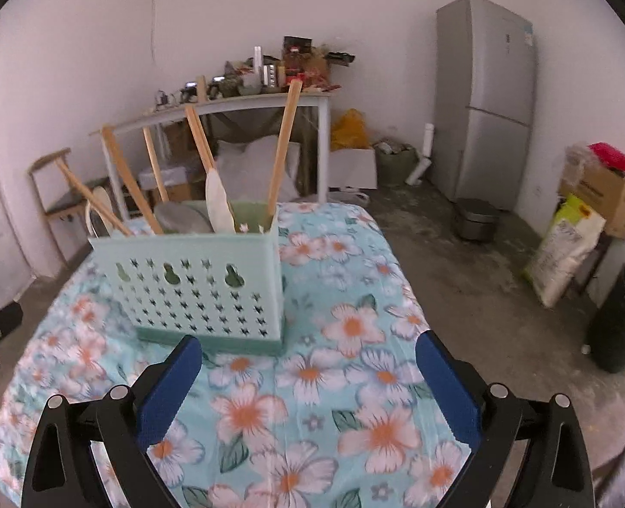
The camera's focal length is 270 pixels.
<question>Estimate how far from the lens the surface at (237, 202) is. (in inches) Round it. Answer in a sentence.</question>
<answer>From the lens, the surface at (237, 202) is about 9 in away.</answer>
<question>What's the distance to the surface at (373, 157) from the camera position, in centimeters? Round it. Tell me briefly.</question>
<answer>The surface at (373, 157) is at a depth of 177 cm.</answer>
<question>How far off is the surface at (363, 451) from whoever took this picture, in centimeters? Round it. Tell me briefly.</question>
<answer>The depth of the surface at (363, 451) is 17 cm.</answer>
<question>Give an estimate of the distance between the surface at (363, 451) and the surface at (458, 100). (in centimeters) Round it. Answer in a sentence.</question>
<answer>A straight line from the surface at (363, 451) to the surface at (458, 100) would be 207 cm long.</answer>
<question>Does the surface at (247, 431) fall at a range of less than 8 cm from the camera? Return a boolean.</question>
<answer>false</answer>
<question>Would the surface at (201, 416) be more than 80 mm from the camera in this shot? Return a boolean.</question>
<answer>true</answer>
